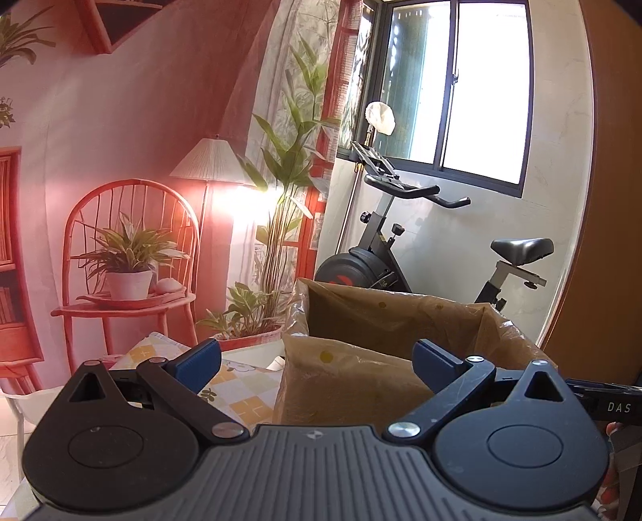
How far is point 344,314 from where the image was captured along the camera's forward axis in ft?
1.380

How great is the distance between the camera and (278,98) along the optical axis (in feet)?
2.756

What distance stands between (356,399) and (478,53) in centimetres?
182.9

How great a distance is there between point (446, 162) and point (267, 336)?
1.282m

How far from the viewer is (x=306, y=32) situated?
0.798 meters

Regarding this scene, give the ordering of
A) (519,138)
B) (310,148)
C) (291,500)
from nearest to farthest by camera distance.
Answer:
(291,500), (310,148), (519,138)

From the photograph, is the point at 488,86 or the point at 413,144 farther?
the point at 413,144

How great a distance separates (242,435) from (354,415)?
0.681ft

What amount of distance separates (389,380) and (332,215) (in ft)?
4.920

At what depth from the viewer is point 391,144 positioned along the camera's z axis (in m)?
1.694

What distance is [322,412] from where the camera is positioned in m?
0.241

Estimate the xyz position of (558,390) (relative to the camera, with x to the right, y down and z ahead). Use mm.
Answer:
(74, 36, 64)

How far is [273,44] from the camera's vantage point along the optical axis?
0.745 metres

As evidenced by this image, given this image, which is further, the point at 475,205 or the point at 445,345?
the point at 475,205

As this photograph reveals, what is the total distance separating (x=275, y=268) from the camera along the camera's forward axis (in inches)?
42.90

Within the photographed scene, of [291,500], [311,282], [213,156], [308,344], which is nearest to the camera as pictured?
[291,500]

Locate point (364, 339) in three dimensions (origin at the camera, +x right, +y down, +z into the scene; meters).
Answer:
(0.070, 0.098, 0.424)

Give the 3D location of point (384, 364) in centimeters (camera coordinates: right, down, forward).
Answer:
(5.4, 7.4, 22.6)

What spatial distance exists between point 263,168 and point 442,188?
0.896 metres

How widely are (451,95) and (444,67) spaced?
215 millimetres

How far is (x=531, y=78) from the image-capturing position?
0.941m

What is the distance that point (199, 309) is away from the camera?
92.0cm

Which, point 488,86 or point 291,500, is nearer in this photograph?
point 291,500
